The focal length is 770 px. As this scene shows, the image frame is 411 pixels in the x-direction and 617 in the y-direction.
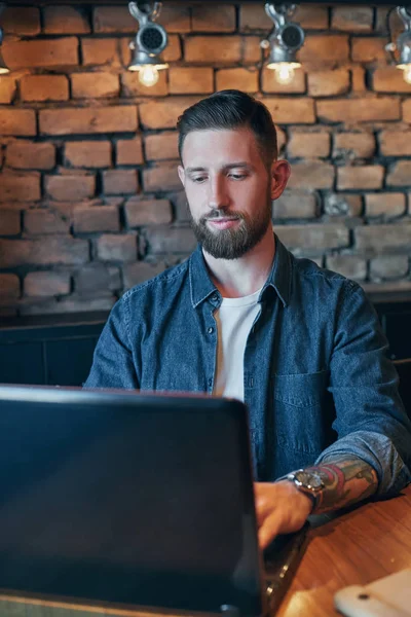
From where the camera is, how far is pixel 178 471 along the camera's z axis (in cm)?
76

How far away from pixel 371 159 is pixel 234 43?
2.25 ft

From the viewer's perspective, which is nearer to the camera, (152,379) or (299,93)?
(152,379)

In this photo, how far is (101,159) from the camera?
8.98ft

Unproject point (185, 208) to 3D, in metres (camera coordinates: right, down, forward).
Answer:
(-0.07, -0.36, 2.80)

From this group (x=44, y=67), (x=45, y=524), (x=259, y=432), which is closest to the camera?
(x=45, y=524)

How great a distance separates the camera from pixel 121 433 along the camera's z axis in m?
0.76

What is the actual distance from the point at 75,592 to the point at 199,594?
5.6 inches

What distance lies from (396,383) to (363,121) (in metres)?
1.72

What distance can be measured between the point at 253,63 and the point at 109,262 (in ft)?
2.92

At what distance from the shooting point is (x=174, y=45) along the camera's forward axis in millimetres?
2721

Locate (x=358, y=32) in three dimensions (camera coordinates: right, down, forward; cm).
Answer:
(57, -103, 288)

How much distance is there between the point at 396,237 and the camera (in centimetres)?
300

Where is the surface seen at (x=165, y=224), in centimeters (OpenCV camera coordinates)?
(-14, -31, 280)

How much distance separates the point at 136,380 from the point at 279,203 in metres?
1.44

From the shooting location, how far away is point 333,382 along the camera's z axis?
1510 millimetres

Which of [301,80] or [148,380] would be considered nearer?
[148,380]

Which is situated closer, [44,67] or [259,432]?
[259,432]

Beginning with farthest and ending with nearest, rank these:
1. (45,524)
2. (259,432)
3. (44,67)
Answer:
(44,67) > (259,432) > (45,524)

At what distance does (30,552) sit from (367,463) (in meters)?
0.60

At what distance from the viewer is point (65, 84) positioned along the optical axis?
105 inches

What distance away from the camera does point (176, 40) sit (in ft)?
8.93

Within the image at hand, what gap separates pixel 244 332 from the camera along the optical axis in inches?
62.1
